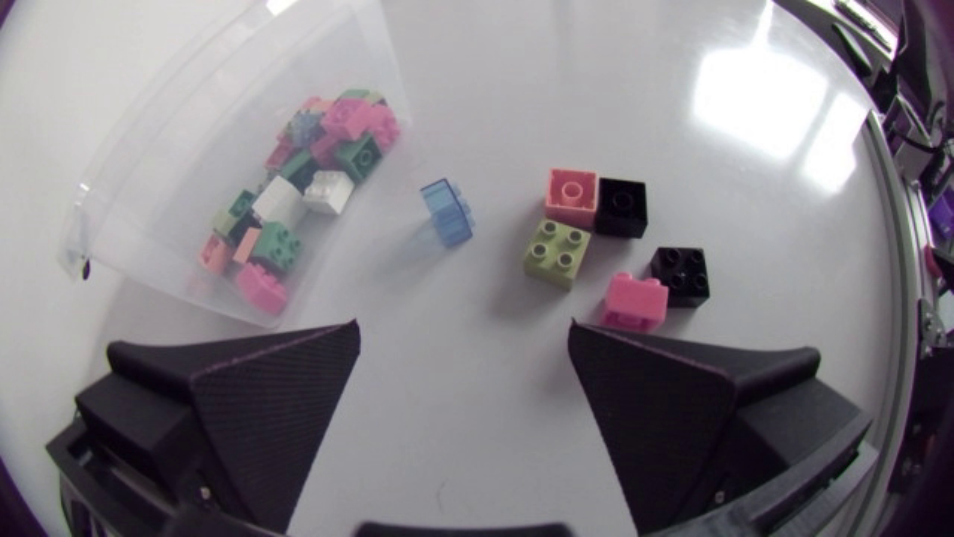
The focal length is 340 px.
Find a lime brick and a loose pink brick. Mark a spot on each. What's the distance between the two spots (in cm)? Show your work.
Lime brick: pixel (556, 249), depth: about 19.0 cm
Loose pink brick: pixel (635, 299), depth: about 15.3 cm
Offset in the image plane: about 4.1 cm
Depth offset = 19.0 - 15.3 = 3.7 cm
Straight-line distance = sqrt(offset in the image plane^2 + depth offset^2) = sqrt(4.1^2 + 3.7^2) = 5.5 cm
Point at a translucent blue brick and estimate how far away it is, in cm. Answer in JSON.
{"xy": [446, 212], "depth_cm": 20.8}
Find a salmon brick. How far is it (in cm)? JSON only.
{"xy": [571, 194], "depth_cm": 21.1}
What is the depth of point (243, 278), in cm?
18.8
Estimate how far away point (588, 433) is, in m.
0.153
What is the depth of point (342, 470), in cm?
16.9
